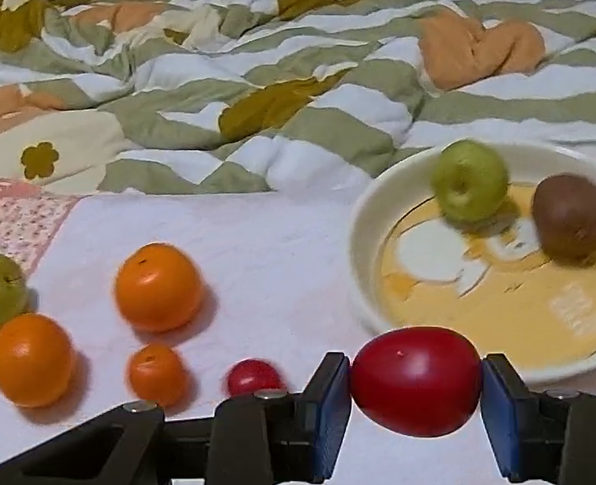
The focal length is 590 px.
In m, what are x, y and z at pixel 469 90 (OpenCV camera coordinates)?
(0.255, -0.231, 0.865)

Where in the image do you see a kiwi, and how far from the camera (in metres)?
(573, 217), 0.327 metres

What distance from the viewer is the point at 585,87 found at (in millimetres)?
801

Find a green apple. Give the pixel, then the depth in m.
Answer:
[470,180], 0.359 m

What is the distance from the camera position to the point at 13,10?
3.695 feet

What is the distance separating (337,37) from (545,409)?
100.6 centimetres

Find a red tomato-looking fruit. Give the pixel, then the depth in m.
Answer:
(416,380), 0.129 m

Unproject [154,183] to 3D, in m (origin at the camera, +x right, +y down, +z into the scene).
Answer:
(-0.198, -0.079, 0.804)

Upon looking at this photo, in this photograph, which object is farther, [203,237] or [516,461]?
[203,237]

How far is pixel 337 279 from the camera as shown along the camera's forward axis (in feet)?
1.251

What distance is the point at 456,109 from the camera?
838 millimetres

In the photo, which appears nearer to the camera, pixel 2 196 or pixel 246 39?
pixel 2 196

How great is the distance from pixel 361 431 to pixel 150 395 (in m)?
0.117

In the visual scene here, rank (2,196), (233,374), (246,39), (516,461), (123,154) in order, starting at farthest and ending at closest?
(246,39)
(123,154)
(2,196)
(233,374)
(516,461)

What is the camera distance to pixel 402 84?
2.736 feet

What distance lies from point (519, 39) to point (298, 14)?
468 mm

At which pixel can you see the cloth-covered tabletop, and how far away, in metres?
(283, 246), 0.412 metres

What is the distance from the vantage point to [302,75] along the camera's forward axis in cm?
96.0

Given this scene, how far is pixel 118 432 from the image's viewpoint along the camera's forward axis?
0.092 meters

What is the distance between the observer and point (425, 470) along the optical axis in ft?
0.909

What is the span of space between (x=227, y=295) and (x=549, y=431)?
0.308 metres
